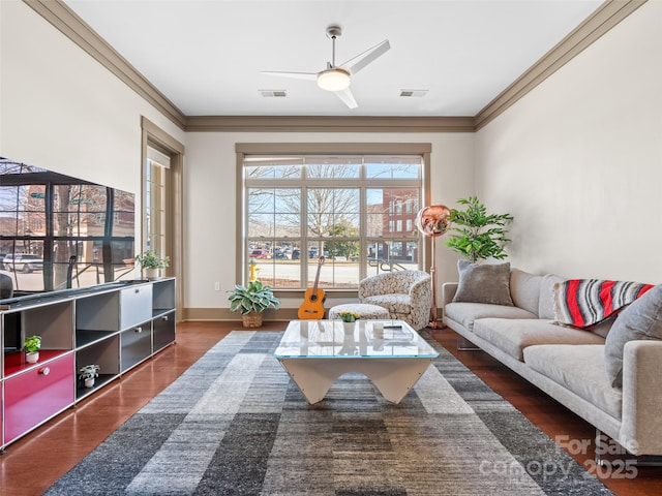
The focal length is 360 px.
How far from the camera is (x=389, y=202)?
5270 millimetres

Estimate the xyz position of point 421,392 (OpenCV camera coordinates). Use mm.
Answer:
(647, 1032, 2580)

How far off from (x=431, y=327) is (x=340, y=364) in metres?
2.67

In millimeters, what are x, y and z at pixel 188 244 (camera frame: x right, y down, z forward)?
(-1994, -51, 5059)

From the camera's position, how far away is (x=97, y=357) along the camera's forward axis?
2.85 m

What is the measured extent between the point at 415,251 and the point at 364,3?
333 cm

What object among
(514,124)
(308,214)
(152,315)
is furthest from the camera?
(308,214)

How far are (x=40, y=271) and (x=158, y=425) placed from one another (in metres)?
1.21

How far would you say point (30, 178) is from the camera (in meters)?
2.18

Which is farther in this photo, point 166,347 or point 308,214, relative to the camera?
point 308,214

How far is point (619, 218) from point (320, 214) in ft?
11.3

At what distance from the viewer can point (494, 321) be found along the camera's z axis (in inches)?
116

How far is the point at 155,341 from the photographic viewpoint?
3516mm

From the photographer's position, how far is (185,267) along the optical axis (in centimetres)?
504

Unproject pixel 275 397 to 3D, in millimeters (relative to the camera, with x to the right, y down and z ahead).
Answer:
(-383, 1033, 2494)

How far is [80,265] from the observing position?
2602 millimetres

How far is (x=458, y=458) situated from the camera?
1781 mm

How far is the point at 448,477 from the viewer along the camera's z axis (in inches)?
64.2

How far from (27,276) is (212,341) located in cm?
211

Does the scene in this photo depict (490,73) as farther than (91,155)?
Yes

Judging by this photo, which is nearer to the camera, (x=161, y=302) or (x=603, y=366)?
(x=603, y=366)

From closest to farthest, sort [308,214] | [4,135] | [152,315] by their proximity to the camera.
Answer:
[4,135] → [152,315] → [308,214]

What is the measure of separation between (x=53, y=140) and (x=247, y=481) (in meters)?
2.69
